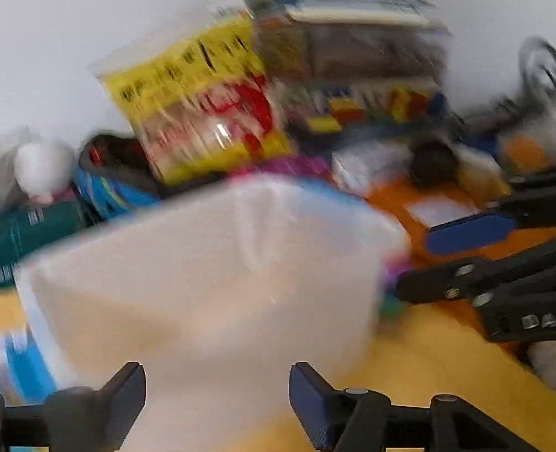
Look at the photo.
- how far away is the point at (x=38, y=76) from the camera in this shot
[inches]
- 20.8 inches
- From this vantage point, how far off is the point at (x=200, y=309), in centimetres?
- 39.1 centimetres
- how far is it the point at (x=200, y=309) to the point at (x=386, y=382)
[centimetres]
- 18.9 centimetres
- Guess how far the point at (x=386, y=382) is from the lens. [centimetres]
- 32.9 centimetres
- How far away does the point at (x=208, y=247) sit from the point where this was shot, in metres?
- 0.382 metres
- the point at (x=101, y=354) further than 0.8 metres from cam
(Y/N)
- N
